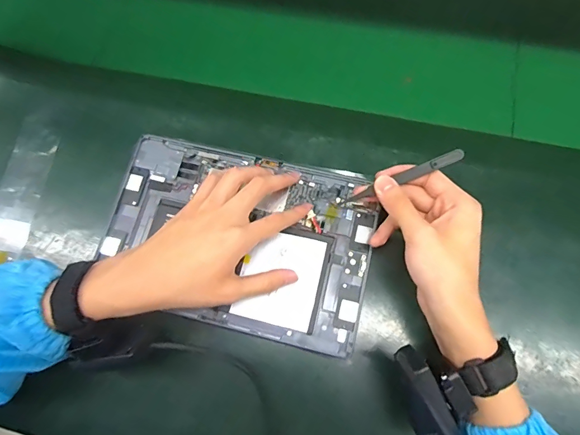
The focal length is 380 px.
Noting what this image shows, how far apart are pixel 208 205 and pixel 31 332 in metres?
0.165

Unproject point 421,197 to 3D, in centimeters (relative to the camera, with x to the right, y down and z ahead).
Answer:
(11.4, -1.8, 32.7)

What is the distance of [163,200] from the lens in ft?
1.237

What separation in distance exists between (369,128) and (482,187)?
0.132 metres

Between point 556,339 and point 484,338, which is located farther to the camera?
point 556,339

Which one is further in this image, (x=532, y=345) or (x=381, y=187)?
(x=532, y=345)

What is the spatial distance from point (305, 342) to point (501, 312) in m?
0.190

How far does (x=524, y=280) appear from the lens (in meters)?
0.363

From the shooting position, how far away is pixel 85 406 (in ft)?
1.180

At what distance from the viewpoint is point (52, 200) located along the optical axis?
41.6 centimetres

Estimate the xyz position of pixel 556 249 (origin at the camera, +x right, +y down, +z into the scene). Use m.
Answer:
(0.262, 0.032, 0.371)

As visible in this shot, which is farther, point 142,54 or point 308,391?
point 142,54

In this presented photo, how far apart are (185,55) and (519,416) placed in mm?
554

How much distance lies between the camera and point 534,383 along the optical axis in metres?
0.343

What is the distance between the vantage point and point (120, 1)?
48.2cm

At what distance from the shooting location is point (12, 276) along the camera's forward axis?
0.308 metres

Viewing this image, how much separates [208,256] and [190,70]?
353 millimetres

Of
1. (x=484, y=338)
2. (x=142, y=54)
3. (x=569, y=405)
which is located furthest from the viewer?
(x=142, y=54)

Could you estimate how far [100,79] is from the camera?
0.449m

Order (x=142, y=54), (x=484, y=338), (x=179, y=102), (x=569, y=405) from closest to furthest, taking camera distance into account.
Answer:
1. (x=484, y=338)
2. (x=569, y=405)
3. (x=179, y=102)
4. (x=142, y=54)

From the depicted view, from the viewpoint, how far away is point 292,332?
1.116ft

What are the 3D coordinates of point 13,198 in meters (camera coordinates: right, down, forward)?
(-0.305, -0.021, 0.416)

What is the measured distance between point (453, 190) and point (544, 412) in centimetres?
22.0
